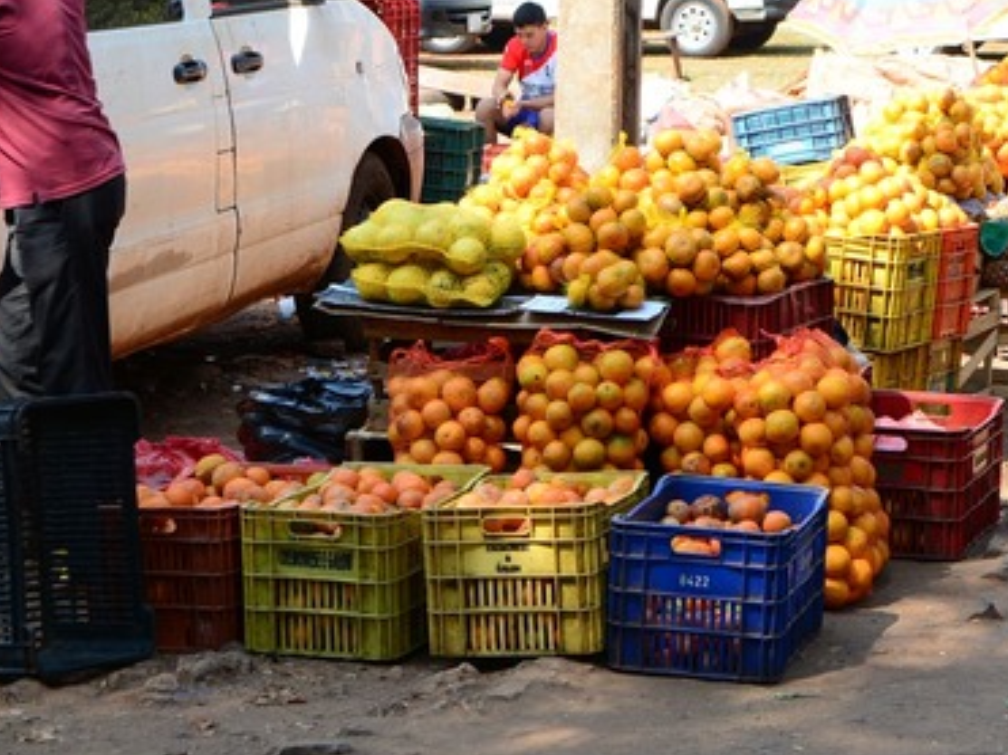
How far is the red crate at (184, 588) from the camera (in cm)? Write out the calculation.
Endpoints: (191, 507), (191, 652)
Actual span ~ 38.0 cm
Span in pixels = 652 - 507 = 145 px
Focal length ~ 2260 px
Depth = focal length * actual span / span in pixels = 2260 * 38.0 / 145 = 592.3 cm
